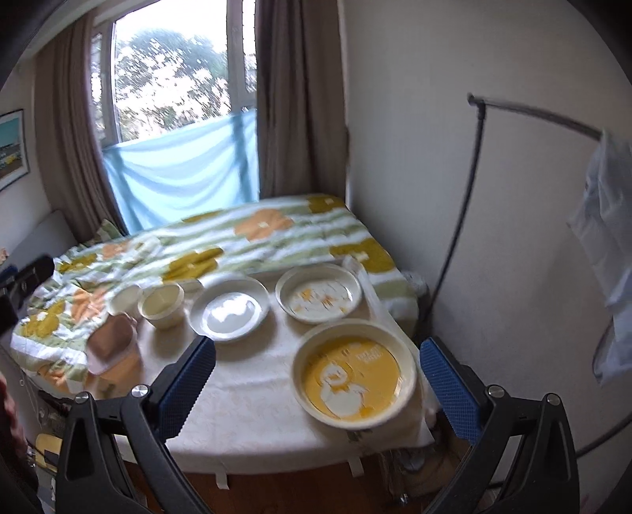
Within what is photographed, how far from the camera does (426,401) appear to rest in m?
0.30

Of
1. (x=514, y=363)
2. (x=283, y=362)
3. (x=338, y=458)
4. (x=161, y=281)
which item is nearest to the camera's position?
(x=338, y=458)

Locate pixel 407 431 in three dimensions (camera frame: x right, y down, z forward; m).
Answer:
(0.134, 0.240, 0.285)

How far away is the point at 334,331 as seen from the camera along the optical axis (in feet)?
1.36

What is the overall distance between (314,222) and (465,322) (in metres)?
0.82

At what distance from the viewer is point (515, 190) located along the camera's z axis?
1.393ft

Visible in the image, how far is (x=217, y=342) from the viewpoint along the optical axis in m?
0.42

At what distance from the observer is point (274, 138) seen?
4.121 ft

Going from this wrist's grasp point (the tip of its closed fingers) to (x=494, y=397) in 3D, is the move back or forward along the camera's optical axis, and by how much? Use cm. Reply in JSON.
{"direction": "back", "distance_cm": 7.1}

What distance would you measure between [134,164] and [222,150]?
2.113ft

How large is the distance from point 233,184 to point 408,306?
1364mm

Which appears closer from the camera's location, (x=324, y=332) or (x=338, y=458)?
(x=338, y=458)

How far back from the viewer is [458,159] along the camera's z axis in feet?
1.94

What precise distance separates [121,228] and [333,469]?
195.5 centimetres

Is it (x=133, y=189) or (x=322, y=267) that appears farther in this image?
(x=133, y=189)

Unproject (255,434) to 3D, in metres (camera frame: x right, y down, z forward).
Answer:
(-0.091, 0.240, 0.286)

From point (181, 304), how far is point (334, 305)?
322 mm

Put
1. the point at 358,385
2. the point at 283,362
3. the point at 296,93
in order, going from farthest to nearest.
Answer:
the point at 296,93, the point at 283,362, the point at 358,385

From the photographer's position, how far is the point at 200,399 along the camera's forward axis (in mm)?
326

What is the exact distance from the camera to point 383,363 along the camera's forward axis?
0.38m

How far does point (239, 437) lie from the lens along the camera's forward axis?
0.28 meters

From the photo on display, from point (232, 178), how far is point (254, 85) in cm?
66.1

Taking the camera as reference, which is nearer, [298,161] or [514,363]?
[514,363]

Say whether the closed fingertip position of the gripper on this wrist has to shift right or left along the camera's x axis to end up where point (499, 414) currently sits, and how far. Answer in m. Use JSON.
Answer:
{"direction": "right", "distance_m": 0.056}

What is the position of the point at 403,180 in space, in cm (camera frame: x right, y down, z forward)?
(35.6, -36.5, 91.0)

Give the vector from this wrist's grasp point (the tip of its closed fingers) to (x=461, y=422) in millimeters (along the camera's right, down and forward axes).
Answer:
(52, 19, -66)

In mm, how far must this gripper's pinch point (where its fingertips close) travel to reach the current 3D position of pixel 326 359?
287
